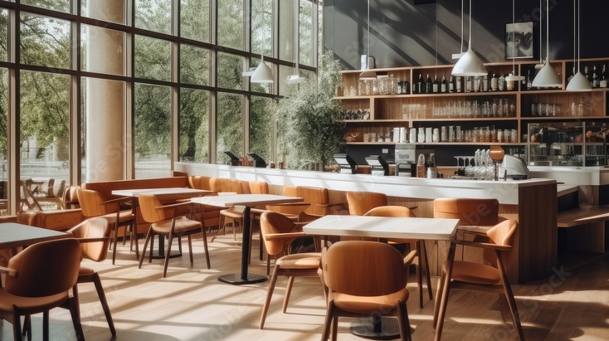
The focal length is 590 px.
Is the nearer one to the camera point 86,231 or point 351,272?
point 351,272

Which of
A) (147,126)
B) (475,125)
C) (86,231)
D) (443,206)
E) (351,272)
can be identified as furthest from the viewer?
(475,125)

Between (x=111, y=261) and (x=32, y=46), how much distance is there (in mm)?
2983

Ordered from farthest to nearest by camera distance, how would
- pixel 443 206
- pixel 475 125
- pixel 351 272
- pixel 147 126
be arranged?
pixel 475 125
pixel 147 126
pixel 443 206
pixel 351 272

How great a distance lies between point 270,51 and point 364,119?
8.00 ft

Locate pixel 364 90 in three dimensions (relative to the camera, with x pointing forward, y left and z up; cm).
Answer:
(1249, -128, 170)

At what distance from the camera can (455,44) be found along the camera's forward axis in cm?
1183

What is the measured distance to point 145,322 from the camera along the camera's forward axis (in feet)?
15.4

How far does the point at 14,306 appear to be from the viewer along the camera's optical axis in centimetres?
332

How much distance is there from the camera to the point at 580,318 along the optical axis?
193 inches

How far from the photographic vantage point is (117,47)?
8607 mm

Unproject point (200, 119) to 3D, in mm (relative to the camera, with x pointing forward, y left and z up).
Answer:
(10331, 1847, 913)

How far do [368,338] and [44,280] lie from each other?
2272 mm

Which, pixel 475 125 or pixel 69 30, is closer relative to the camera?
pixel 69 30

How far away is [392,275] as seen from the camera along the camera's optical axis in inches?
128

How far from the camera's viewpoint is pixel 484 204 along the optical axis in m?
5.56

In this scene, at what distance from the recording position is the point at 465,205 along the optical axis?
18.2 ft

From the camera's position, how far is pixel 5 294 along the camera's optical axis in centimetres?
362

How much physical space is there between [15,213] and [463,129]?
8226 millimetres

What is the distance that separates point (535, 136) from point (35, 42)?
6898mm

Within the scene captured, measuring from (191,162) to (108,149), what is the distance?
173 cm

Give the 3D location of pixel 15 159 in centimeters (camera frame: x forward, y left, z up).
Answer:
(724, 362, 13)
